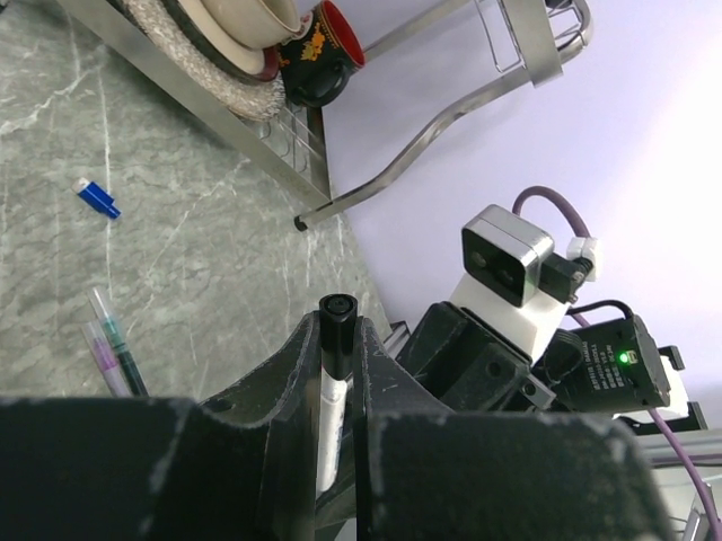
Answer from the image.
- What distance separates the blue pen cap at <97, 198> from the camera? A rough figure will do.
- About 36 centimetres
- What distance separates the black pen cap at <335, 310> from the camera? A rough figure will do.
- About 14 centimetres
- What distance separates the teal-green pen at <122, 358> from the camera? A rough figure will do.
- About 34 centimetres
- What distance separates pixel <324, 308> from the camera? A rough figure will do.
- About 14 centimetres
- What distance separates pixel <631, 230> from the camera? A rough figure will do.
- About 64 centimetres
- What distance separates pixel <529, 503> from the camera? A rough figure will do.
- About 3 centimetres
